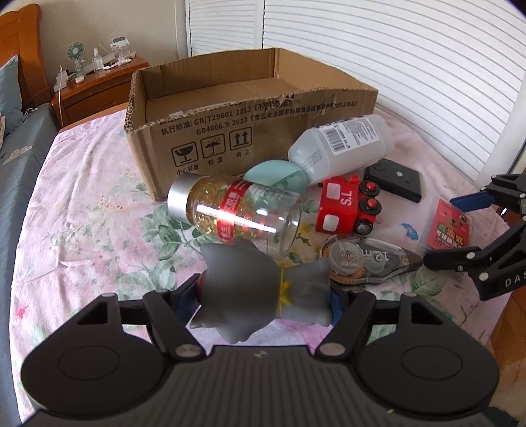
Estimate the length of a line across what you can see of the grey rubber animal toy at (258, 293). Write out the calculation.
True size ≈ 6.9 cm
Edge pixels: (197, 285), (329, 304)
Size in the image = √((329 - 197)² + (304 - 285)²) = 133 px
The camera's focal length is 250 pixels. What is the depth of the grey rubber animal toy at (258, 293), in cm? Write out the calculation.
Distance from the camera = focal length × true size / size in the image = 250 × 6.9 / 133 = 13.0 cm
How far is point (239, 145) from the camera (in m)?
0.203
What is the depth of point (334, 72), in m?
0.269
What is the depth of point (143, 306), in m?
0.085
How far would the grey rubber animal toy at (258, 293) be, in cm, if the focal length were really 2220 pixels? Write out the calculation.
Distance from the camera = focal length × true size / size in the image = 2220 × 6.9 / 133 = 115.2 cm
